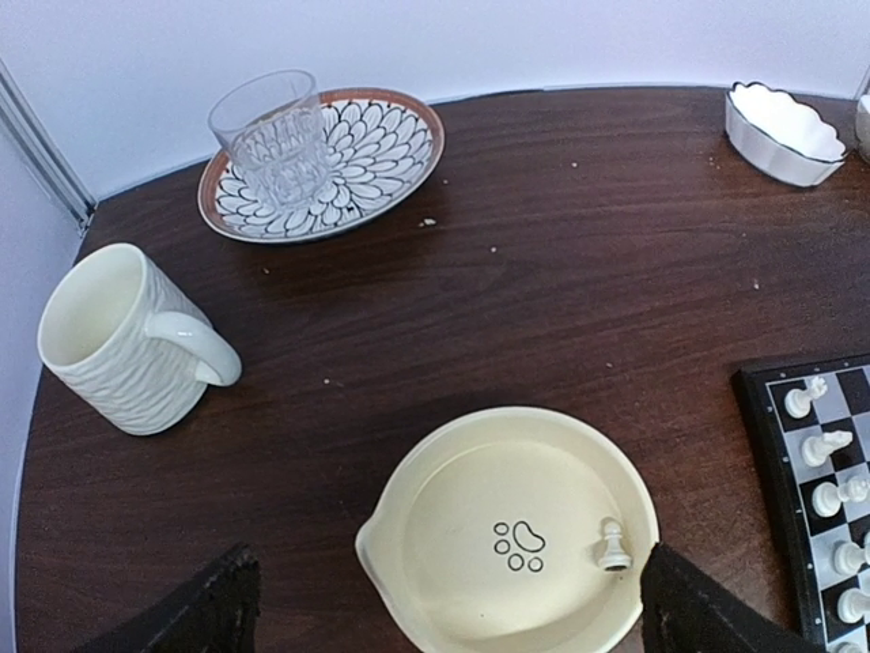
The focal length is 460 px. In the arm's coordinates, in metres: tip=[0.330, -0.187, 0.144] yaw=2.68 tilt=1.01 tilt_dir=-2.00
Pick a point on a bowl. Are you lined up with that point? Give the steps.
Bowl: pixel (481, 540)
Spot straight below the gripper: (465, 592)
Error right in the image ≈ 0.009 m
Error up in the image ≈ 0.025 m
Image right, in the arm's axes = (cos(yaw), sin(yaw)) = (cos(2.68), sin(2.68)) = (-0.895, 0.445)
Image up, in the arm's axes = (-sin(yaw), cos(yaw)) = (-0.445, -0.895)
Move = error right × image right + error up × image up = 0.009 × (-0.895, 0.445) + 0.025 × (-0.445, -0.895) = (-0.019, -0.018) m
New position = tip + move = (0.330, -0.187) + (-0.019, -0.018) = (0.311, -0.205) m
Length of the move = √((-0.019)² + (-0.018)²) = 0.026 m
Lined up (within 0.02 m)? 0.026 ≥ 0.02, so no
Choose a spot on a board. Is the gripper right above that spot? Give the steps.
Board: pixel (805, 536)
Spot straight below the gripper: (465, 592)
Error right in the image ≈ 0.187 m
Error up in the image ≈ 0.004 m
Image right, in the arm's axes = (cos(yaw), sin(yaw)) = (cos(2.68), sin(2.68)) = (-0.895, 0.445)
Image up, in the arm's axes = (-sin(yaw), cos(yaw)) = (-0.445, -0.895)
Move = error right × image right + error up × image up = 0.187 × (-0.895, 0.445) + 0.004 × (-0.445, -0.895) = (-0.169, 0.080) m
New position = tip + move = (0.330, -0.187) + (-0.169, 0.080) = (0.161, -0.107) m
Length of the move = √((-0.169)² + 0.080²) = 0.187 m
Lined up (within 0.02 m)? 0.187 ≥ 0.02, so no
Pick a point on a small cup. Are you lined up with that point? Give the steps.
Small cup: pixel (267, 123)
Spot straight below the gripper: (465, 592)
Error right in the image ≈ -0.127 m
Error up in the image ≈ 0.262 m
Image right, in the arm's axes = (cos(yaw), sin(yaw)) = (cos(2.68), sin(2.68)) = (-0.895, 0.445)
Image up, in the arm's axes = (-sin(yaw), cos(yaw)) = (-0.445, -0.895)
Move = error right × image right + error up × image up = -0.127 × (-0.895, 0.445) + 0.262 × (-0.445, -0.895) = (-0.003, -0.291) m
New position = tip + move = (0.330, -0.187) + (-0.003, -0.291) = (0.327, -0.478) m
Length of the move = √((-0.003)² + (-0.291)²) = 0.291 m
Lined up (within 0.02 m)? 0.291 ≥ 0.02, so no
